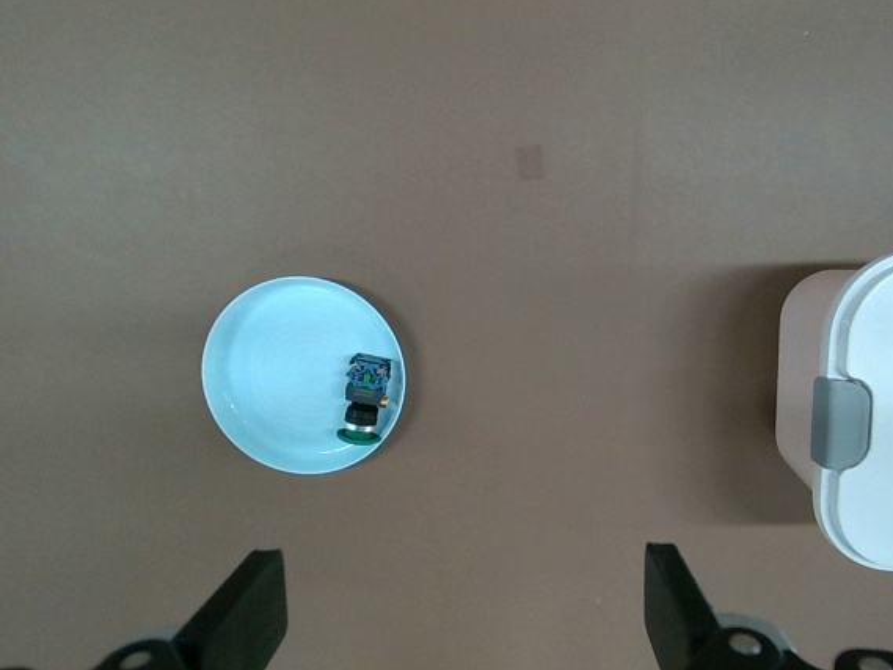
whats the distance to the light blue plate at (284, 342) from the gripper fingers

About 0.447m.

